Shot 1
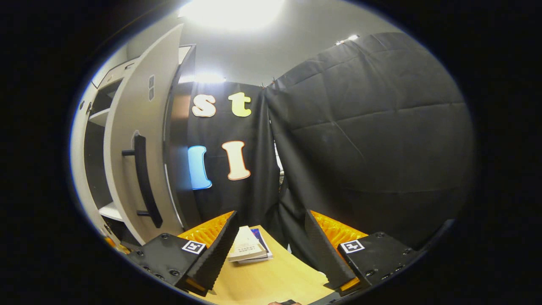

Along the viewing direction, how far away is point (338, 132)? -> 59.4 cm
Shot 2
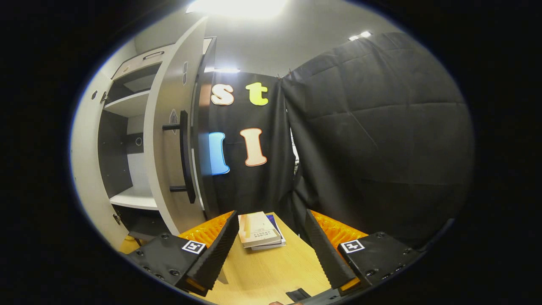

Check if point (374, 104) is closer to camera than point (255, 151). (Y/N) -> Y
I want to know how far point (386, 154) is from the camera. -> 44.1 cm
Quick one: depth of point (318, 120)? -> 79.2 cm
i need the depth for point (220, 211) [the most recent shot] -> 83.5 cm
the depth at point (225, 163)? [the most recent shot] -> 84.9 cm
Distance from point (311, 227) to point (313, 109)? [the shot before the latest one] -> 73.9 cm
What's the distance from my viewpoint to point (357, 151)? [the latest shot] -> 57.9 cm
